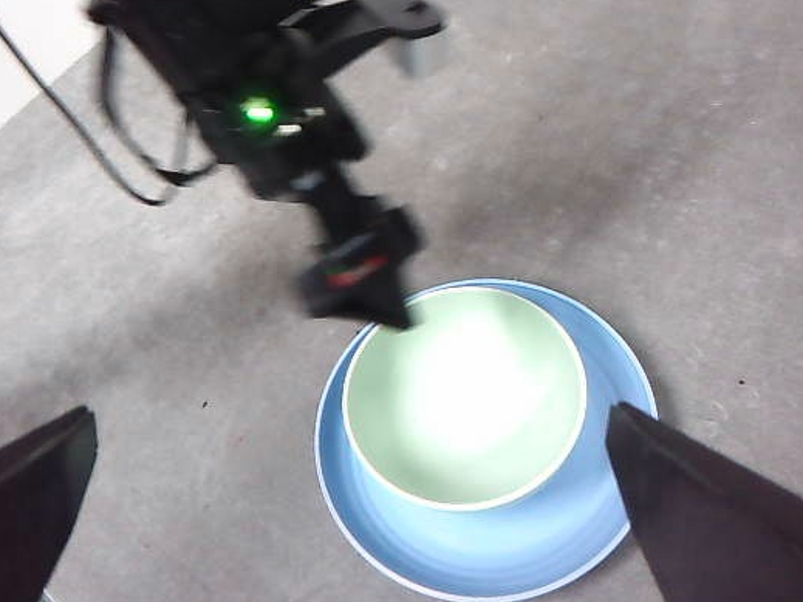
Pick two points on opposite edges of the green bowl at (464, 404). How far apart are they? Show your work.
Actual span ≈ 14.1 cm
Edges: (372, 471), (562, 328)
Apparent span = sqrt((562 - 372)^2 + (471 - 328)^2) = 238 px
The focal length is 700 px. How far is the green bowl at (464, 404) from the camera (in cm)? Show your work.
Depth = focal length * actual span / apparent span = 700 * 14.1 / 238 = 41.5 cm
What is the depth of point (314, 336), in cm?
51.4
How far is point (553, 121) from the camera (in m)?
0.577
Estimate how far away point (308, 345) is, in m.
0.509
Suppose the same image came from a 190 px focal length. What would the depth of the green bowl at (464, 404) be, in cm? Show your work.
Depth = focal length * actual span / apparent span = 190 * 14.1 / 238 = 11.3 cm
